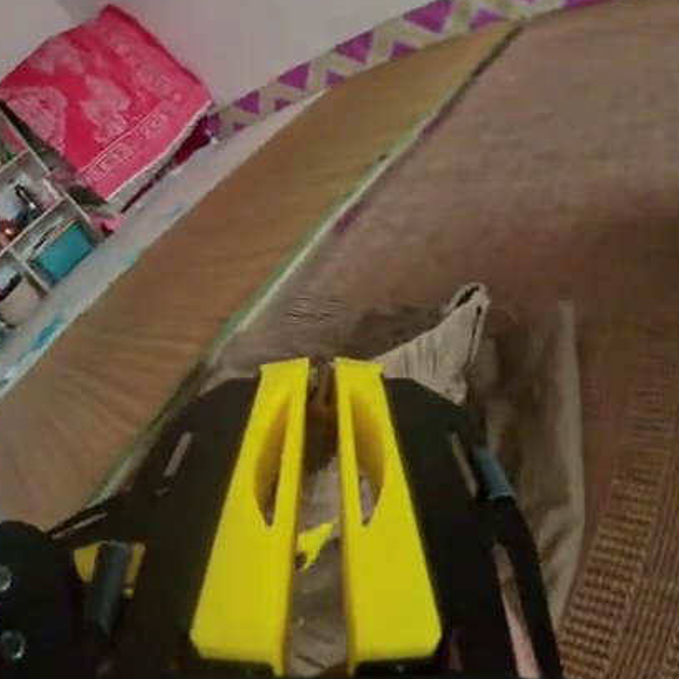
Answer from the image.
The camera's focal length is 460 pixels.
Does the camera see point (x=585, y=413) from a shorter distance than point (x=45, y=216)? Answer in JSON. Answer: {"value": true}
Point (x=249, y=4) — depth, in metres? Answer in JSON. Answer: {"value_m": 1.86}
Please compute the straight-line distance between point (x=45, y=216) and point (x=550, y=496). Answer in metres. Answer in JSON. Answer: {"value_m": 2.84}
